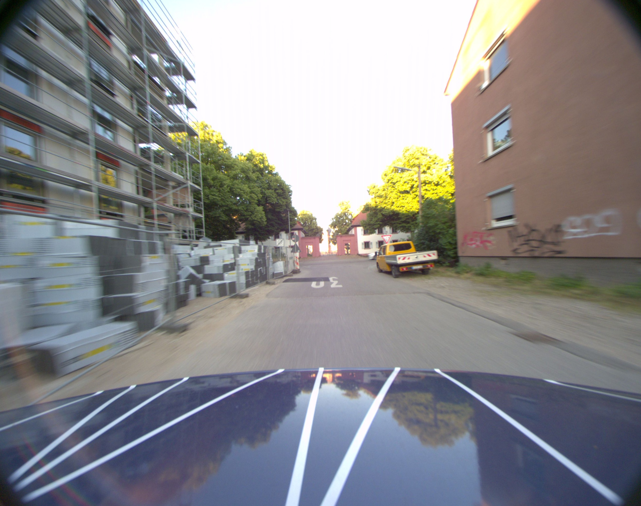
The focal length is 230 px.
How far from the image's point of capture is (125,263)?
4.84m

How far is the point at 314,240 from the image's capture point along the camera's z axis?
48.9m

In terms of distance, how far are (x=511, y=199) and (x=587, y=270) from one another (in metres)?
3.30

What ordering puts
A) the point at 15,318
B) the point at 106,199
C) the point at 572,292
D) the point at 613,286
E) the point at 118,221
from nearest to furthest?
1. the point at 15,318
2. the point at 613,286
3. the point at 572,292
4. the point at 118,221
5. the point at 106,199

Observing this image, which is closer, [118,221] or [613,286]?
[613,286]

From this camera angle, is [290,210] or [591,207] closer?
[591,207]

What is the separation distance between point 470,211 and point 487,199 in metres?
1.05

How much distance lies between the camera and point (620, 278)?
201 inches

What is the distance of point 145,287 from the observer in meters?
4.96

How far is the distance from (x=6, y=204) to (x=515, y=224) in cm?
1685

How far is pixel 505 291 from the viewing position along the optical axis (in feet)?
24.2

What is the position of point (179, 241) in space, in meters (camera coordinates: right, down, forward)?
(-9.31, -0.91, 14.76)

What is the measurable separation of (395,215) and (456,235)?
25349 millimetres

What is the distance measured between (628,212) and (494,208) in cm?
403

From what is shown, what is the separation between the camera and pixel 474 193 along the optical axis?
9.73 metres

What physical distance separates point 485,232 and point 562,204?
303cm

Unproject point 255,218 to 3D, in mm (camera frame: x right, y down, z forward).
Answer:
(-8097, -4604, 27650)

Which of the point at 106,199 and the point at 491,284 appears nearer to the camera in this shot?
the point at 491,284

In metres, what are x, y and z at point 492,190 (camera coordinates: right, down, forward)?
(6.59, -2.50, 8.72)

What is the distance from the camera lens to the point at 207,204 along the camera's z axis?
81.8 feet

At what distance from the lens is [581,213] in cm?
578

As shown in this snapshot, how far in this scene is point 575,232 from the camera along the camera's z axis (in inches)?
234

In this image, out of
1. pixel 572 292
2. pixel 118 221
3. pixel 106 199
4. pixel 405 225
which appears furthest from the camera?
pixel 405 225
